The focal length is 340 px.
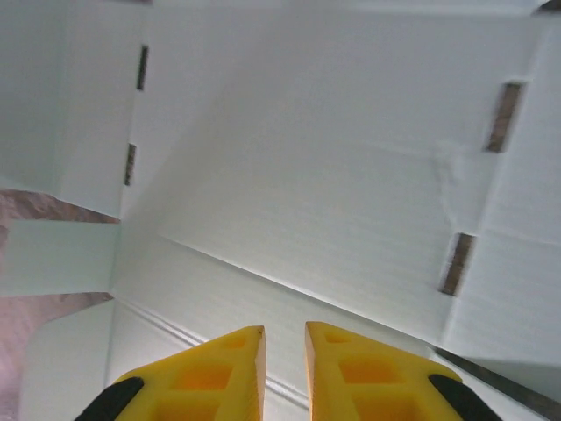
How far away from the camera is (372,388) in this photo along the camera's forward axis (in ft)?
0.197

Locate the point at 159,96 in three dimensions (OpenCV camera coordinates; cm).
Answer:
(-5.6, -5.2, 15.6)

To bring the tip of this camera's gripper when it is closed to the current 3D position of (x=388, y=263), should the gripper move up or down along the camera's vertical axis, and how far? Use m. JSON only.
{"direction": "up", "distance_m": 0.018}

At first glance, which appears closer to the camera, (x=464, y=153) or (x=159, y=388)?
(x=159, y=388)

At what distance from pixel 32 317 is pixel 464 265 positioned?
0.241m

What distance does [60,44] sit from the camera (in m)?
0.184

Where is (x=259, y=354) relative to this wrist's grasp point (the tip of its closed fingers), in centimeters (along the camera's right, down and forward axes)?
(-0.6, -0.3, -1.6)

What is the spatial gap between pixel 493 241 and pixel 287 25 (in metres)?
0.102

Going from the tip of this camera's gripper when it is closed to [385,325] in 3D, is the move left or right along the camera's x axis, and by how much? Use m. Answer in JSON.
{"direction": "right", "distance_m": 0.035}

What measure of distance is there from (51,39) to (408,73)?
0.190 metres

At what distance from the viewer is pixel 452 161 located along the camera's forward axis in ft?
0.346

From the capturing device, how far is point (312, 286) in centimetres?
12.8

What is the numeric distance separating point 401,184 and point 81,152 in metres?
0.163

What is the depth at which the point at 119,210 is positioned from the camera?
171mm

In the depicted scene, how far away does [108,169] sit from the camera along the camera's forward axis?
173mm

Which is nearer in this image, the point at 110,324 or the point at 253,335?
the point at 253,335

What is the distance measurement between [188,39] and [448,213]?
0.412ft

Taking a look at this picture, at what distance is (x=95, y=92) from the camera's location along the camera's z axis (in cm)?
17.4

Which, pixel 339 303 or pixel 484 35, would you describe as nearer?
pixel 484 35

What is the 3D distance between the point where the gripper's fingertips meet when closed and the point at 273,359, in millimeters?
50

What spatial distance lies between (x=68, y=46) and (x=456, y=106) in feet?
0.632

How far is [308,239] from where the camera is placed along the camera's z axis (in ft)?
0.420

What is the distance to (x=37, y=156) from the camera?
19.5cm

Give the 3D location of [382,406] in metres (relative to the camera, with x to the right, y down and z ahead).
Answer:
(0.018, 0.034, 0.059)

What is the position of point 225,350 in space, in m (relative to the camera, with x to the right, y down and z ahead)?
(-0.012, 0.031, 0.076)

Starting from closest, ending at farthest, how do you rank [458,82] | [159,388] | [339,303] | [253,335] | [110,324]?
[159,388] → [253,335] → [458,82] → [339,303] → [110,324]

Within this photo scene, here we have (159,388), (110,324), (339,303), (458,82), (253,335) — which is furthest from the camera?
(110,324)
